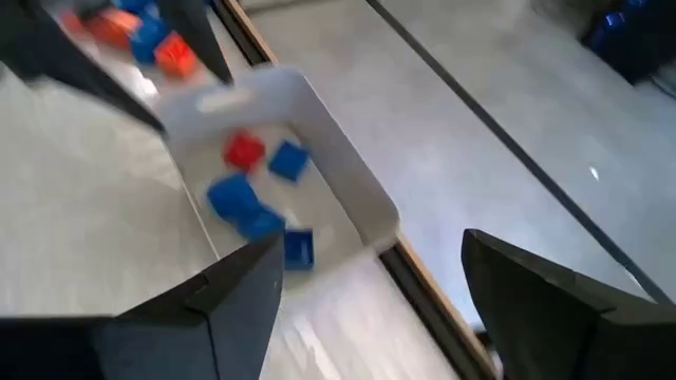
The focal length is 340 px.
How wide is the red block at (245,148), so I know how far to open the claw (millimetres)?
36mm
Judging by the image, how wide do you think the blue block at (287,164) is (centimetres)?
3.2cm
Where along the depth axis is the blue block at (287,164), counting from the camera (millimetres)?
341mm
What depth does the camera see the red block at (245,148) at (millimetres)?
338mm
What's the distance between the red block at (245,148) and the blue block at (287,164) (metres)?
0.044m
